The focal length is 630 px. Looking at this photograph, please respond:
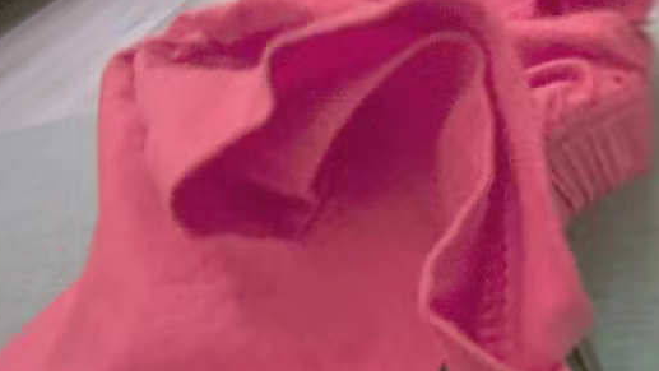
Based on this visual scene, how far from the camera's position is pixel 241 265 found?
0.142 m

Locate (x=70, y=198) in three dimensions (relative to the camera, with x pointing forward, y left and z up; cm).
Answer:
(28.7, 9.9, -0.7)

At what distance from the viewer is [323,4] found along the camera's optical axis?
0.188m

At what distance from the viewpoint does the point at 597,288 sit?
134mm

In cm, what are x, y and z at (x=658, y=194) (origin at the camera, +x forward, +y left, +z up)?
(15.1, -8.5, -0.1)

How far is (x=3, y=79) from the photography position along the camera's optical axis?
2073 millimetres

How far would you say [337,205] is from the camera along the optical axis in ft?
0.462

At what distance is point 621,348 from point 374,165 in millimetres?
66

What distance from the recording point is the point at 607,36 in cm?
14.0

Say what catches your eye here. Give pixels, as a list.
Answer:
- red cloth (270, 298)

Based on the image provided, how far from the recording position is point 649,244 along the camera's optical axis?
0.138 m

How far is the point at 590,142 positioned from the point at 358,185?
5.3 cm

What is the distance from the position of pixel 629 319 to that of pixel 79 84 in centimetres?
181.1

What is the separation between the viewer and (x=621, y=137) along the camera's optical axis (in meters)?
0.144
